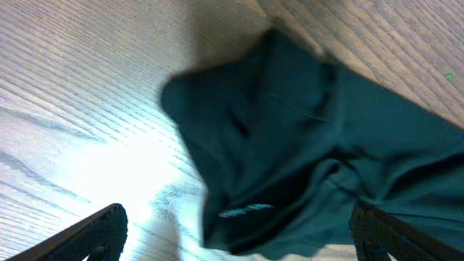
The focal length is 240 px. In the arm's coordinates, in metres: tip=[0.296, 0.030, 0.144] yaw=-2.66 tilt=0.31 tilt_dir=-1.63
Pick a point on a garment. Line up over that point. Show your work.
Garment: at (308, 142)
Spot straight below the gripper: (208, 134)
Gap right in the picture ~ 0.112 m
Gap up in the picture ~ -0.011 m
Picture right, in the arm's axes = (cos(yaw), sin(yaw)) = (cos(-2.66), sin(-2.66)) = (-0.886, -0.463)
Picture up, in the arm's axes = (-sin(yaw), cos(yaw)) = (0.463, -0.886)
Move = gap right * picture right + gap up * picture up = 0.112 * (-0.886, -0.463) + (-0.011) * (0.463, -0.886) = (-0.104, -0.042) m
Target = tip + move = (0.296, 0.030) + (-0.104, -0.042) = (0.192, -0.012) m
Distance to move = sqrt((-0.104)**2 + (-0.042)**2) = 0.112 m
Lined up before moving (within 0.02 m)? 0.112 >= 0.02, so no
